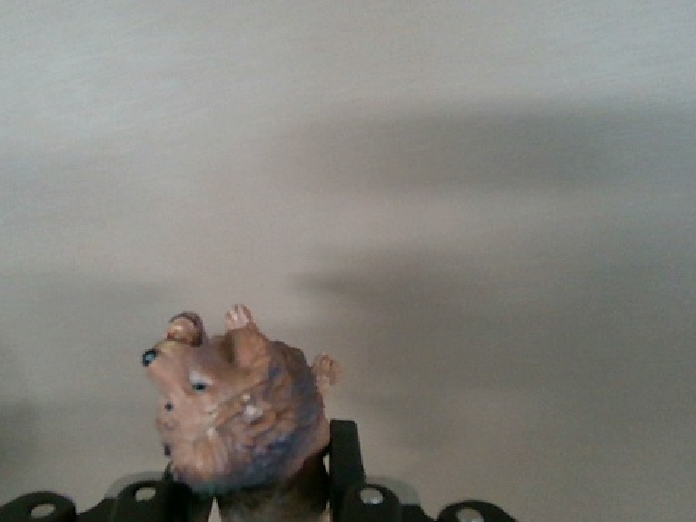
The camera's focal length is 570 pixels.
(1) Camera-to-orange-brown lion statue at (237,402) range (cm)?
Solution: 10.6
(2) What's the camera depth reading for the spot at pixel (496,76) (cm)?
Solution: 22.1
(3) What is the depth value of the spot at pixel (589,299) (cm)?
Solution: 24.7
